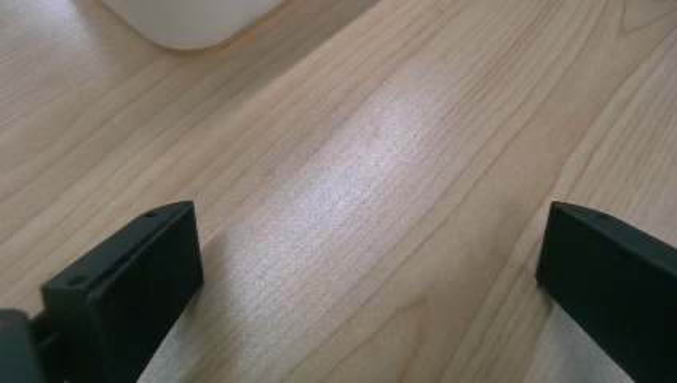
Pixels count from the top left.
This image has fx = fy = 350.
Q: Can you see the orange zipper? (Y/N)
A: N.
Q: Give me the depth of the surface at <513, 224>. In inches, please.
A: 4.1in.
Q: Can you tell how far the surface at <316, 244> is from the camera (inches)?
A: 3.9in.
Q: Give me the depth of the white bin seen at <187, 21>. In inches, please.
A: 4.4in.
